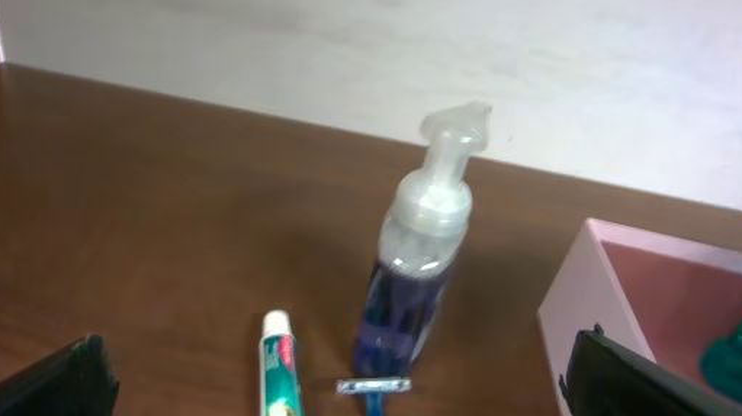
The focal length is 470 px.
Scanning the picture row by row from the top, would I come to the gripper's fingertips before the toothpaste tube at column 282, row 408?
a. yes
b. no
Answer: a. yes
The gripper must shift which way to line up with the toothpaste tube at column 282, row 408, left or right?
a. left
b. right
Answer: a. left
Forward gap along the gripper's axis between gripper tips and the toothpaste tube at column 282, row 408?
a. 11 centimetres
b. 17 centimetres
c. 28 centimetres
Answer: a. 11 centimetres
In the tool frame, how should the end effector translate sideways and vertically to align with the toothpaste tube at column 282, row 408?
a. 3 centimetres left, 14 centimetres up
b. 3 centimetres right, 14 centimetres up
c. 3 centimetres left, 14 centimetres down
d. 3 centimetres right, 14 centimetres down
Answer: c. 3 centimetres left, 14 centimetres down
